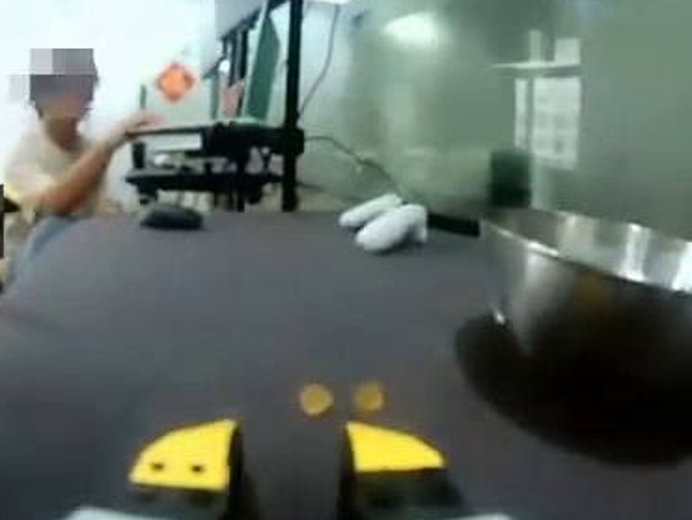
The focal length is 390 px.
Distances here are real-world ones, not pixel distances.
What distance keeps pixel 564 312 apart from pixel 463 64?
28.65 inches

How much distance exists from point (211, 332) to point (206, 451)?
17.0 cm

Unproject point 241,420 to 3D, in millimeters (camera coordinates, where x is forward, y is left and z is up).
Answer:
(169, 47, -76)

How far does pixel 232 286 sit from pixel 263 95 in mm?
596

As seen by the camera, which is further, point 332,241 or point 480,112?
point 480,112

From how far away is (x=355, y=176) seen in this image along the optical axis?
1.17m

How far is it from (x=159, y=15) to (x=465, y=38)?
10.778 feet

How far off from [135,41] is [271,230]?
344.2cm

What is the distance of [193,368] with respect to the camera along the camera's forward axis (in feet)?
0.67

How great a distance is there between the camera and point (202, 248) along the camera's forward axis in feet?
1.46

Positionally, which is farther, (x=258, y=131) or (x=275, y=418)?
(x=258, y=131)

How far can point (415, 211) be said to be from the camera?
1.707 feet

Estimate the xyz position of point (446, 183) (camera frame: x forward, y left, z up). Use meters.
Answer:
(0.834, -0.225, 0.165)

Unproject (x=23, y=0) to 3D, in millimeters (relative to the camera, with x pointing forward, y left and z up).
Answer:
(1841, 2580, 2168)

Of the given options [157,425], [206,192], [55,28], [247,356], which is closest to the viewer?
[157,425]

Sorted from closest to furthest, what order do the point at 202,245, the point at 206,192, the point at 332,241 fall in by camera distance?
the point at 202,245
the point at 332,241
the point at 206,192

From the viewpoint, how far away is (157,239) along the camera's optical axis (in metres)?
0.47

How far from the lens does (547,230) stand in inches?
10.52

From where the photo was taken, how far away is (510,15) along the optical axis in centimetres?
57.7

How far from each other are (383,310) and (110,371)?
20.5 cm

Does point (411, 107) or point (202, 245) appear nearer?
point (202, 245)

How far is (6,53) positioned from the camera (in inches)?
74.87

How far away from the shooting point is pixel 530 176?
630 millimetres
